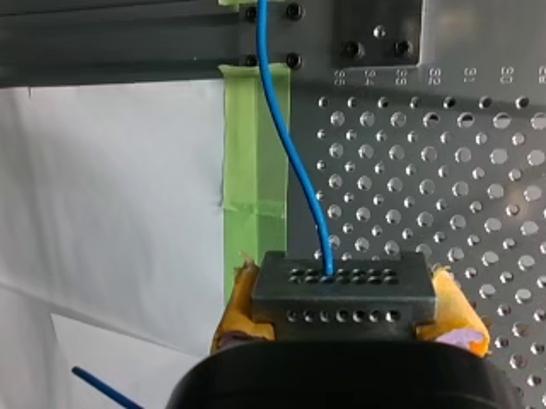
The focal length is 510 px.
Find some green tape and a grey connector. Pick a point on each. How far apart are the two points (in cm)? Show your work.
Green tape: pixel (239, 171), depth ≈ 36.0 cm
Grey connector: pixel (343, 285), depth ≈ 11.7 cm
Difference across the image ≈ 8.4 cm
Depth difference = 36.0 − 11.7 = 24.3 cm
Distance = √(difference across the image² + depth difference²) = √(8.4² + 24.3²) = 25.7 cm
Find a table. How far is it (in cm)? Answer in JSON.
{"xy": [524, 212], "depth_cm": 29.5}
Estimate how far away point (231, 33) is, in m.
0.355
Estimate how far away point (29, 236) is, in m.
0.463
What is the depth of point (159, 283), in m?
0.404
